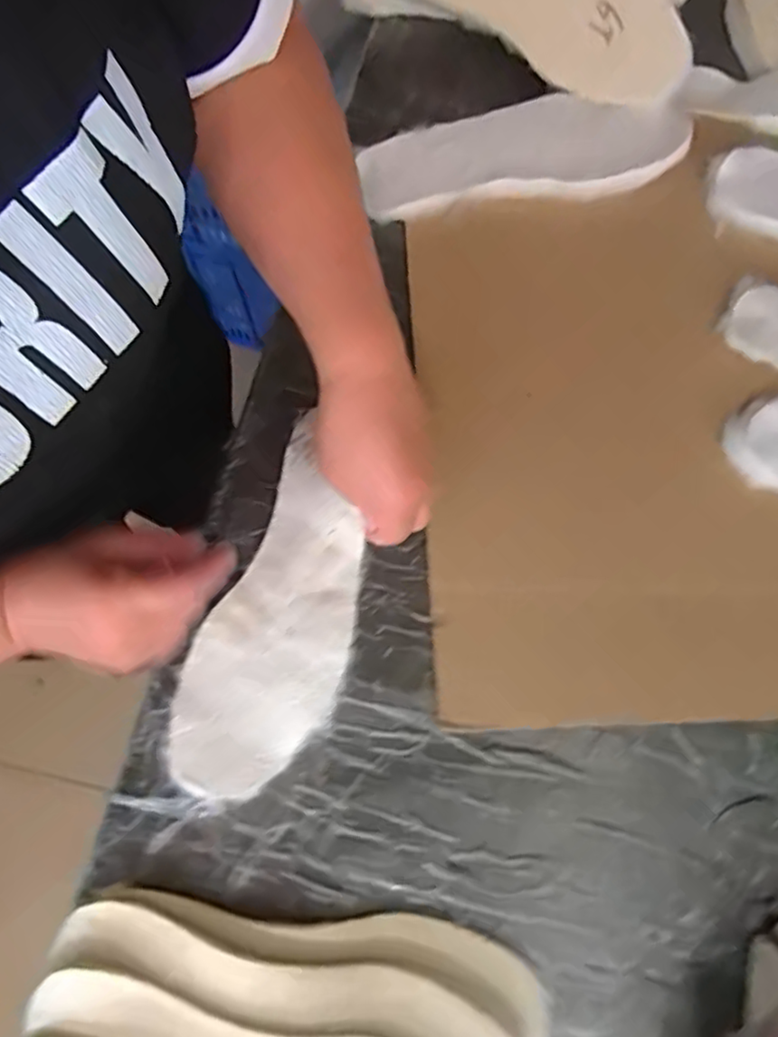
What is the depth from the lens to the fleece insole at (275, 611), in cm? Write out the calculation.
Edge pixels: (314, 411), (208, 798)
True size parallel to the image plane ≈ 27.4 cm
Size in pixels = √((314 - 208)² + (798 - 411)²) = 401 px
Focal length ≈ 640 px
Distance from the camera = focal length · true size / size in pixels = 640 · 27.4 / 401 = 43.7 cm
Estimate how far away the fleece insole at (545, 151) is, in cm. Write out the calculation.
Edge pixels: (358, 170), (692, 133)
True size parallel to the image plane ≈ 28.4 cm
Size in pixels = √((692 - 358)² + (170 - 133)²) = 336 px
Distance from the camera = focal length · true size / size in pixels = 640 · 28.4 / 336 = 54.1 cm
